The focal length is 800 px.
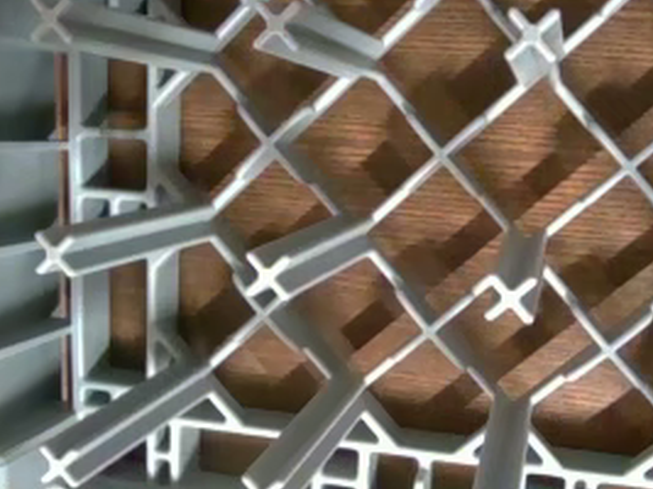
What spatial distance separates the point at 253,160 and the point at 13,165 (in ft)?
0.24

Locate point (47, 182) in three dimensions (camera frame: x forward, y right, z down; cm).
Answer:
(27.7, -9.3, -2.1)

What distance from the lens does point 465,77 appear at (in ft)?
0.82

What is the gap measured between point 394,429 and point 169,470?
0.08 m

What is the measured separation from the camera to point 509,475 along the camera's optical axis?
0.19m

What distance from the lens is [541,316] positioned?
0.25 metres

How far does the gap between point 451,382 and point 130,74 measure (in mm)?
152

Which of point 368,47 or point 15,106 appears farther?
point 15,106

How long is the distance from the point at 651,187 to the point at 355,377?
0.11 meters

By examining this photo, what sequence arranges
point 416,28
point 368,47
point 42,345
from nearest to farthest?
point 368,47, point 416,28, point 42,345

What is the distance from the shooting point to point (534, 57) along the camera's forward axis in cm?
15.8

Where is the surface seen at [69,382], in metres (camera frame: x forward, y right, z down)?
(0.292, -0.091, 0.050)

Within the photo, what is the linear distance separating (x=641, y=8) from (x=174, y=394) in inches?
7.27

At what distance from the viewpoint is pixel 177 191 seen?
0.27 m

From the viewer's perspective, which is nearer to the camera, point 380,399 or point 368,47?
point 368,47

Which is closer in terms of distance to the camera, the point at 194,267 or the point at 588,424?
the point at 588,424

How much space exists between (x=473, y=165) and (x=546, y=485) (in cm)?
10.6

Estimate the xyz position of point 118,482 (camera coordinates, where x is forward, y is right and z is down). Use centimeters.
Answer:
(28.4, -7.2, 8.4)

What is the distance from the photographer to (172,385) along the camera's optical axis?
0.25 metres

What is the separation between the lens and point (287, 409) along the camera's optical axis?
0.931 feet

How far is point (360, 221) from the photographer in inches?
9.36

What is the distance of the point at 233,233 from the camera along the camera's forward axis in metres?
0.27

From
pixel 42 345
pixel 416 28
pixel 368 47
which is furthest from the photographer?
pixel 42 345
